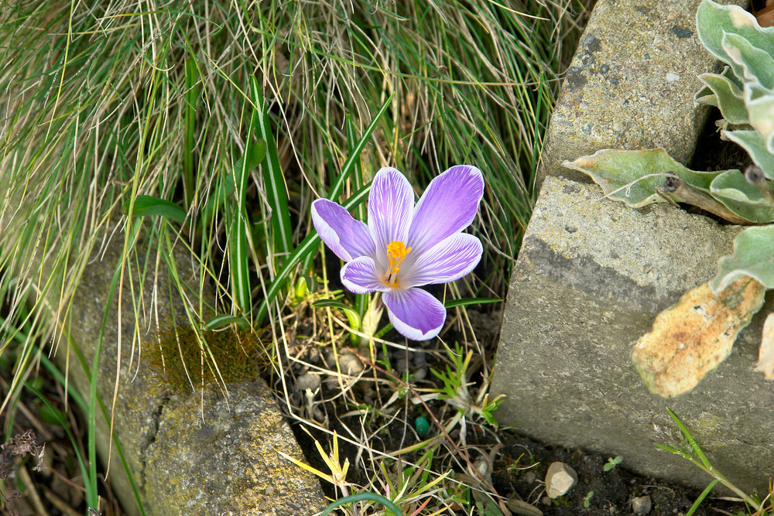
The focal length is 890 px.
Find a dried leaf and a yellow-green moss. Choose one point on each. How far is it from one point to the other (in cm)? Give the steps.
Dried leaf: pixel (695, 336), depth ≈ 31.9 cm
Yellow-green moss: pixel (204, 357), depth ≈ 38.1 cm
Gap across the image ≈ 18.9 cm
Depth gap = 38.1 - 31.9 = 6.2 cm
Distance = √(gap across the image² + depth gap²) = √(18.9² + 6.2²) = 19.9 cm
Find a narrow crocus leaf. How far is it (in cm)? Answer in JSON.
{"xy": [273, 179], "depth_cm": 37.5}
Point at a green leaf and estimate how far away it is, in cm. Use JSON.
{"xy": [347, 205], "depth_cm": 36.4}
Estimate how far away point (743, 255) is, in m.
0.310
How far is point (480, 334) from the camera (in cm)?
43.0
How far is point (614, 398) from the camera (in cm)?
36.2
